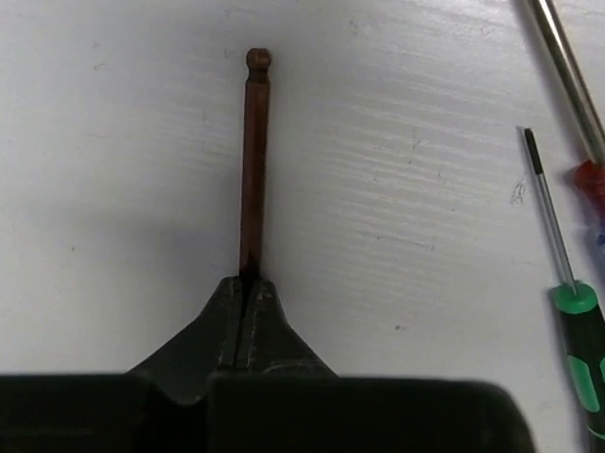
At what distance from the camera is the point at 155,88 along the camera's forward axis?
0.13m

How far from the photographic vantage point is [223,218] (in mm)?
141

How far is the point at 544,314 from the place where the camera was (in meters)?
0.15

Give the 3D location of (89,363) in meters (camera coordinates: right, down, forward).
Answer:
(-0.073, 0.047, 0.166)

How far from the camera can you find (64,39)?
12.1 cm

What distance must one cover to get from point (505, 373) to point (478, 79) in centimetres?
9.3

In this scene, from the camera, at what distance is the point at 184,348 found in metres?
0.09

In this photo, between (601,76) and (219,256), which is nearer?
(601,76)

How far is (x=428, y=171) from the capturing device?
0.13 meters

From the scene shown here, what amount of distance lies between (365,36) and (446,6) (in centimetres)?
1.9

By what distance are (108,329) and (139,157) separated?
0.06 m

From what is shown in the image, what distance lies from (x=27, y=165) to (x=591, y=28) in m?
0.15

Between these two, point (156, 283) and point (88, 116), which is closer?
point (88, 116)

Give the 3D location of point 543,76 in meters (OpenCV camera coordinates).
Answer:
(0.057, -0.035, 0.122)

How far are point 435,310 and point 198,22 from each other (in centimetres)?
10.3

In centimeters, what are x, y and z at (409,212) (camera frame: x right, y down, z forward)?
(2.9, -0.4, 13.8)

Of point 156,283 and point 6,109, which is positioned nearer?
point 6,109

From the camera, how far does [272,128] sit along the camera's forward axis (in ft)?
0.42

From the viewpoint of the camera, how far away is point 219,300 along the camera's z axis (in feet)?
0.40

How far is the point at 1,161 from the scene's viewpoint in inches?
5.33

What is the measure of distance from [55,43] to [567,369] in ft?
0.57
